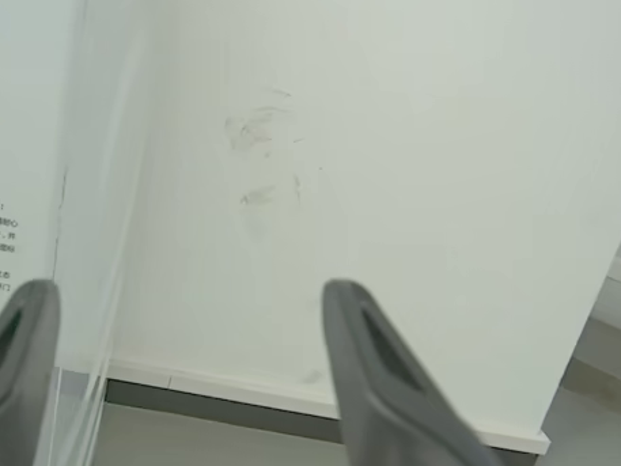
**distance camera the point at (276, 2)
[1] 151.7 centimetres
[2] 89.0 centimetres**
2

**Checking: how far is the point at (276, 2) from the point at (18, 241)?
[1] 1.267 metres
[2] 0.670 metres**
2

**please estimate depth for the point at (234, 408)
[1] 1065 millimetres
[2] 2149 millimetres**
1

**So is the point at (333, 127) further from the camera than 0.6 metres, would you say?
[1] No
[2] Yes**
2

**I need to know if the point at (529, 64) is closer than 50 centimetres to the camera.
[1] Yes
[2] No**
2

